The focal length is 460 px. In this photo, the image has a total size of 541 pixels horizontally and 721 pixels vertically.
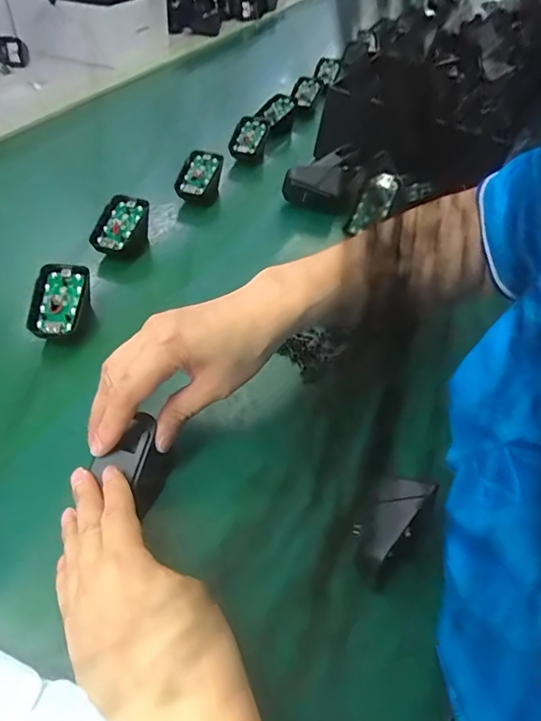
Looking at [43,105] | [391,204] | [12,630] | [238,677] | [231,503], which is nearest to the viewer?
[238,677]

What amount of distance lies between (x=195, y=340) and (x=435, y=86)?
0.781m

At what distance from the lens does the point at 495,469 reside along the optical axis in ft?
0.684

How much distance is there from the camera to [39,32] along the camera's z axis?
855mm

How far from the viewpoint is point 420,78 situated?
0.811 m

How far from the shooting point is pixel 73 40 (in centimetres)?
85.6

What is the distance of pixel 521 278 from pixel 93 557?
30.1 cm

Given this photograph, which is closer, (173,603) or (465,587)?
(173,603)

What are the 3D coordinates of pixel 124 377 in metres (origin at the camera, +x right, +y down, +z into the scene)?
(-0.085, 0.011, 0.259)

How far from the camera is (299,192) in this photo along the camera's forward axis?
0.562 metres

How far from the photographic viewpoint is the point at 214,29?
1162 mm

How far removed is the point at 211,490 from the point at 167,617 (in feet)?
0.375

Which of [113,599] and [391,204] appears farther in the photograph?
[391,204]

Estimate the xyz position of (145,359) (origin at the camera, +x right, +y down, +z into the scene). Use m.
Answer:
(-0.072, 0.001, 0.256)

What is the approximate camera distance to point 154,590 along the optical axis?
7.32 inches

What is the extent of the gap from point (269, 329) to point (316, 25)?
4.764 ft

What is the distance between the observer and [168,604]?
0.601ft

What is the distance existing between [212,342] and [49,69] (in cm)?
89.2

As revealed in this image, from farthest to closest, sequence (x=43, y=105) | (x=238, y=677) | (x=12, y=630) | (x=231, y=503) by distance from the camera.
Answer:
(x=43, y=105), (x=231, y=503), (x=12, y=630), (x=238, y=677)

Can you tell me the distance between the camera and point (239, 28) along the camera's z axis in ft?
3.955

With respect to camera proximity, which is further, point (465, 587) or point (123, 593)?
point (465, 587)

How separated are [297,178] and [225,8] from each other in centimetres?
91.3

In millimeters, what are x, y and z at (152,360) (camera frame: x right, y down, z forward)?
(-67, 1, 255)
